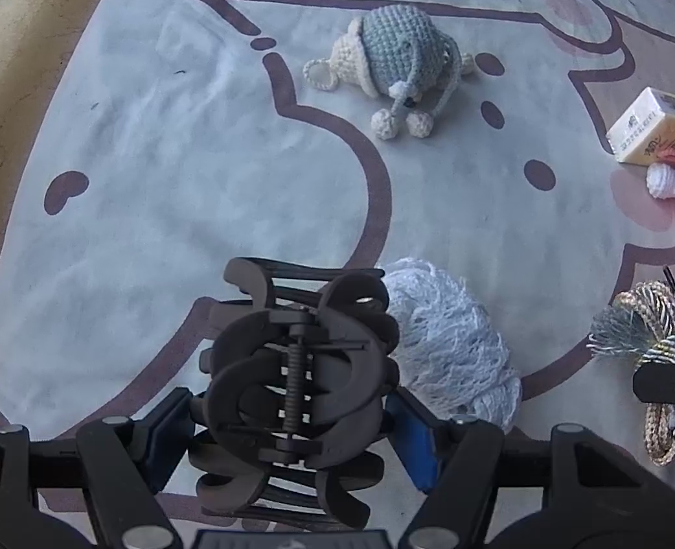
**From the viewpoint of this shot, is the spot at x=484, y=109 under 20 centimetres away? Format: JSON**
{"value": false}

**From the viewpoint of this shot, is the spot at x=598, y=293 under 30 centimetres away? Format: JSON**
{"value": true}

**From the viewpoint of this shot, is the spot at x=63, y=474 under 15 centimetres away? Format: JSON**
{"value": true}

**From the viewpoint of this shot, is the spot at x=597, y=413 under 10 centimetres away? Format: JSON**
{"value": false}

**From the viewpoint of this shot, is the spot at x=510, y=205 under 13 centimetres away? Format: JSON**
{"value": false}

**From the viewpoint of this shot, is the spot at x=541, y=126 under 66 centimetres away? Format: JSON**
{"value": true}

